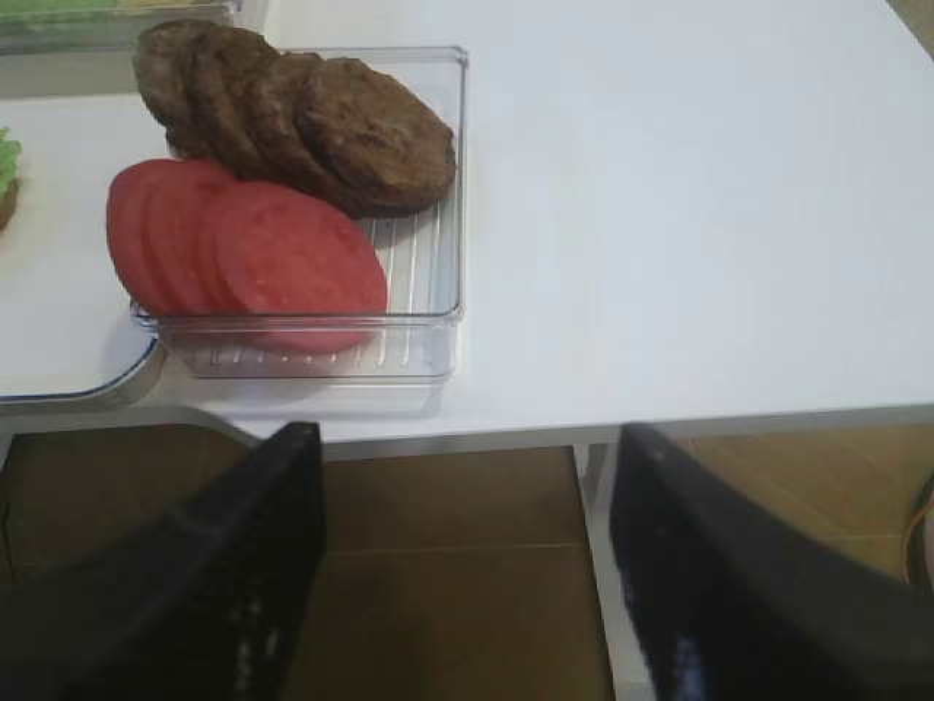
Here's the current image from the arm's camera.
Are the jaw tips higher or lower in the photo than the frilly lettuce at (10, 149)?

In the photo, the jaw tips appear lower than the frilly lettuce at (10, 149).

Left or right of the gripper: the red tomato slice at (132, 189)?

I'm going with left.

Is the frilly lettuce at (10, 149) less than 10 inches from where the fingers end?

no

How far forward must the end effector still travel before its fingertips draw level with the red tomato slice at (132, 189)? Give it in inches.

Approximately 7.4 inches.

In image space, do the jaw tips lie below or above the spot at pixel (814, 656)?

In the image, the jaw tips are above the spot at pixel (814, 656).

